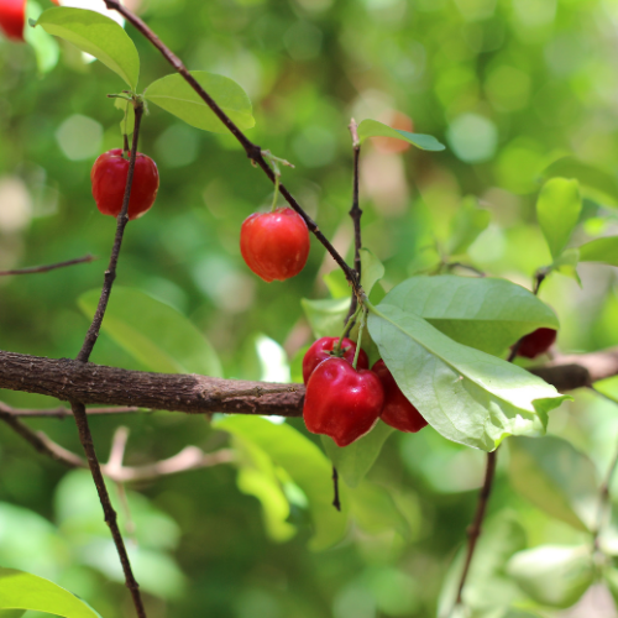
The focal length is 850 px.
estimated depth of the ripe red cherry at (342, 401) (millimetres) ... 197
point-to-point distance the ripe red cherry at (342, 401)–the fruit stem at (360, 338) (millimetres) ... 18
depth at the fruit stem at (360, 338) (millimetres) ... 207
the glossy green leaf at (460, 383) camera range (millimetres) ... 193
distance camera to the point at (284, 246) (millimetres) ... 219
